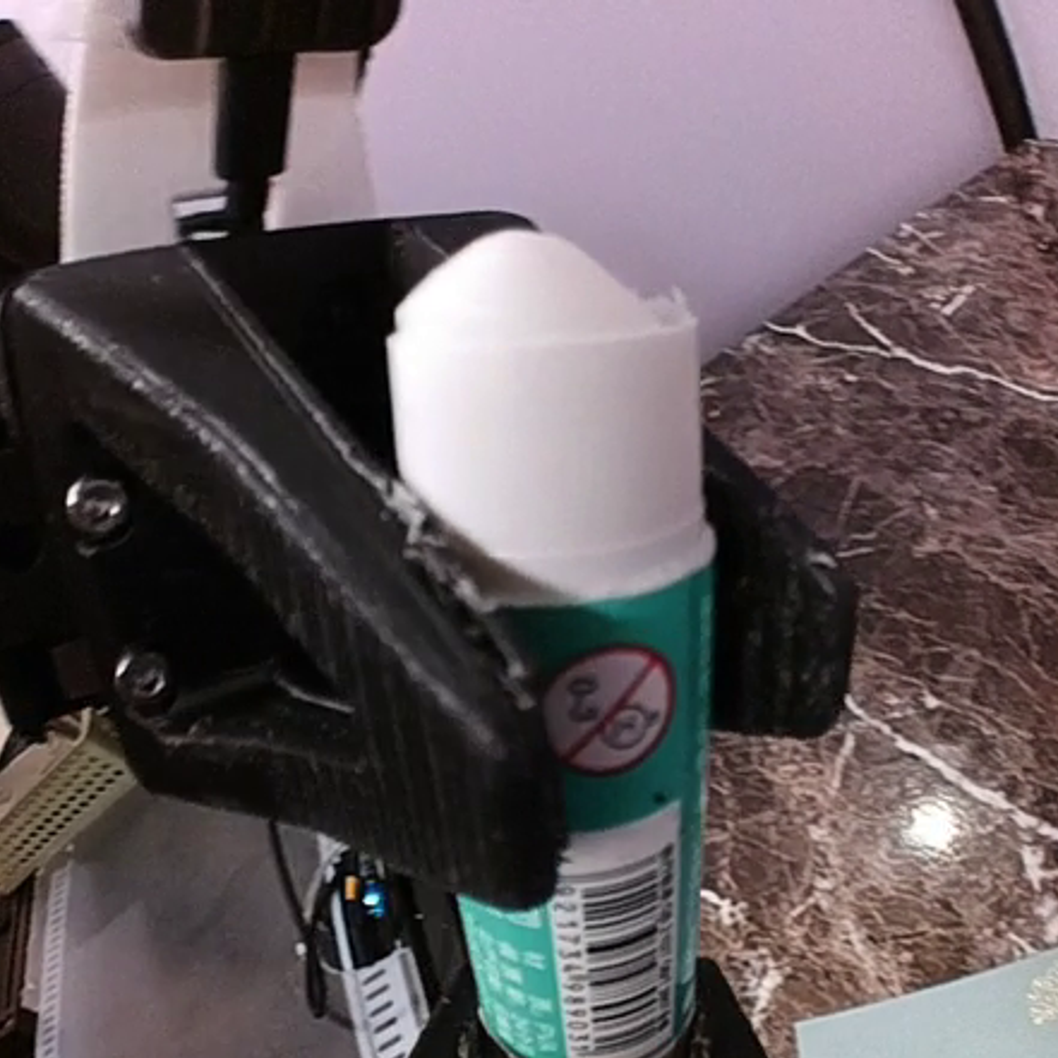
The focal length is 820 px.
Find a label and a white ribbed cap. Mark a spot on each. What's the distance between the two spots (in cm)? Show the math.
Label: at (586, 977), depth ≈ 6.4 cm
White ribbed cap: at (543, 382), depth ≈ 4.8 cm
Offset in the image plane ≈ 4.5 cm
Depth offset = 6.4 - 4.8 = 1.6 cm
Distance = √(offset in the image plane² + depth offset²) = √(4.5² + 1.6²) = 4.8 cm
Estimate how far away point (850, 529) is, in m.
0.46
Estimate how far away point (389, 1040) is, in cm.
38.1
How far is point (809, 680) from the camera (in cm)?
6.4
